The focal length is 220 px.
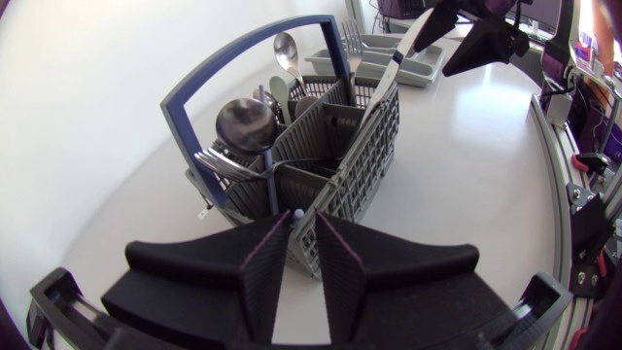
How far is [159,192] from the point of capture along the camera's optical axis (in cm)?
39.9

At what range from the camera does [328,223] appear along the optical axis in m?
0.086

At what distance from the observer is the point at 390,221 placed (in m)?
0.238

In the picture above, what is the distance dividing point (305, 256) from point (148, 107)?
62.2cm

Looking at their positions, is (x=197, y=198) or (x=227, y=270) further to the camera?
(x=197, y=198)

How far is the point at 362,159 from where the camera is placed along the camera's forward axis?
18.6 centimetres

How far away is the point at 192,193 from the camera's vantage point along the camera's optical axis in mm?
368

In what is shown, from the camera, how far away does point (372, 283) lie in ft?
0.125

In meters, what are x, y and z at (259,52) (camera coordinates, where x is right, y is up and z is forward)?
(-0.168, 0.419, 0.785)

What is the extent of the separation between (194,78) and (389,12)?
147.5cm

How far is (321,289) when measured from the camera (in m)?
0.201

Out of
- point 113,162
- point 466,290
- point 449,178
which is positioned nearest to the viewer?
point 466,290

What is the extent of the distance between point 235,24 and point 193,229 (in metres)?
0.700

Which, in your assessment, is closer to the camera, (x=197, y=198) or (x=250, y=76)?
(x=197, y=198)

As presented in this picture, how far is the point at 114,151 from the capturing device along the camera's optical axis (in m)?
0.455

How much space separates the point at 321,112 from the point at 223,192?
147 millimetres

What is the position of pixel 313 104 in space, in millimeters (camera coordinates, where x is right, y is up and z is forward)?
(13, 60, 238)

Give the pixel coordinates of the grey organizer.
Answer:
(389, 58)
